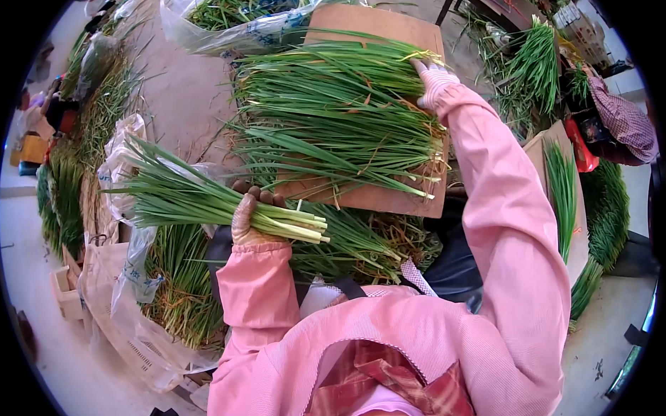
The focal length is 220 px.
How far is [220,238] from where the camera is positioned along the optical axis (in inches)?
13.57

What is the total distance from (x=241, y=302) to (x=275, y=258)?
8.5cm

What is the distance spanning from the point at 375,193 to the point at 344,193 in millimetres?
59

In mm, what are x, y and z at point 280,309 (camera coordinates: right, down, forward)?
(-81, 155, 300)

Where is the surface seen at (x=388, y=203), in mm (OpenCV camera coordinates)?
(109, -8, 415)

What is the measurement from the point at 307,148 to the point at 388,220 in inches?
11.57

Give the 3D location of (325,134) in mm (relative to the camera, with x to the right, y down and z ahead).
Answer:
(-15, -141, 399)

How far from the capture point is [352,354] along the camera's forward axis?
223 millimetres

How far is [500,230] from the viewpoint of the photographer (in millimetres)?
201

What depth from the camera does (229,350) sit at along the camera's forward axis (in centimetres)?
27.2

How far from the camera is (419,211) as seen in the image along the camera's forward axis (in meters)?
0.42

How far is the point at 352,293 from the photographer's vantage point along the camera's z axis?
37.8 centimetres

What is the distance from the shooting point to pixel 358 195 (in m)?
0.41

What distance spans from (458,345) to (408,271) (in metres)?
0.32

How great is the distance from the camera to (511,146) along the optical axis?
0.685 ft

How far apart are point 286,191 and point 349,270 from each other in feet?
0.86

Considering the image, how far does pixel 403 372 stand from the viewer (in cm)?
11.1
